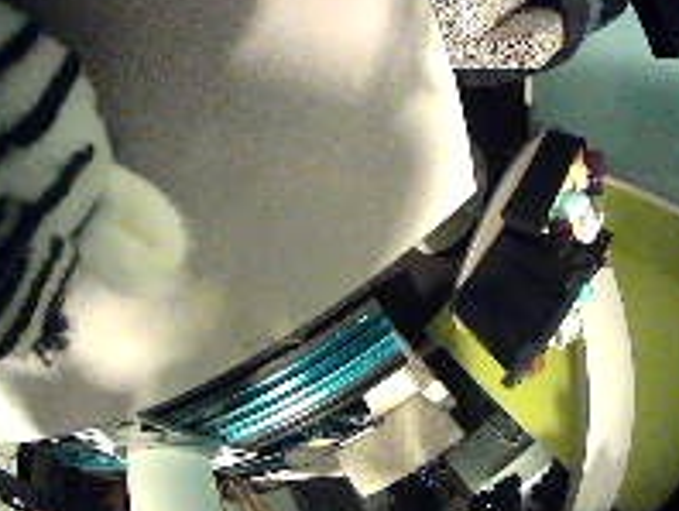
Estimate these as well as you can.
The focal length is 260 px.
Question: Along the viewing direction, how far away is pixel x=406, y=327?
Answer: About 183.1 centimetres from the camera.

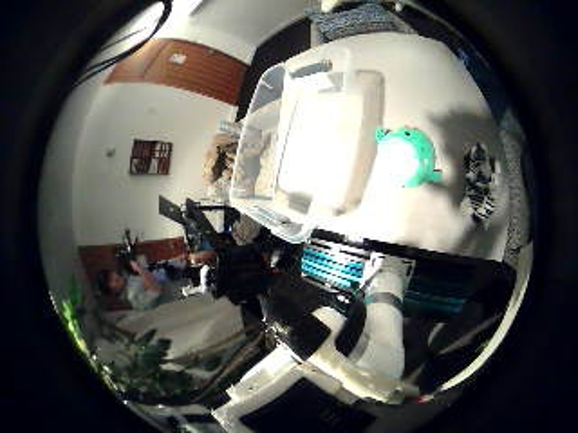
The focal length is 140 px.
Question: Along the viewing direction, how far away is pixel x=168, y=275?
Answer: About 76.2 centimetres from the camera.

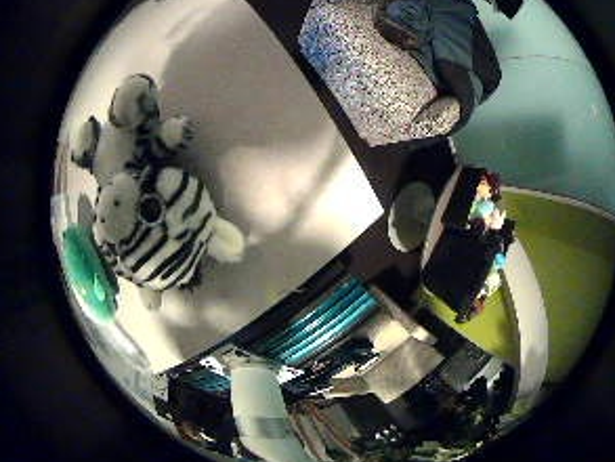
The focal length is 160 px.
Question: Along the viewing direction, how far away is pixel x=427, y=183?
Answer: About 110.0 centimetres from the camera.

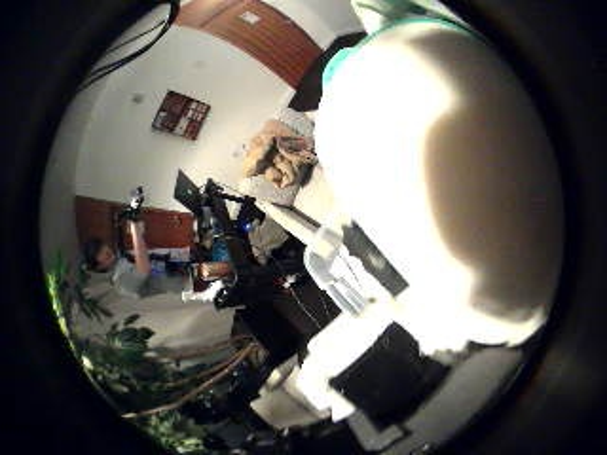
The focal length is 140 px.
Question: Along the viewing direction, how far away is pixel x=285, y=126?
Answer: About 78.0 centimetres from the camera.

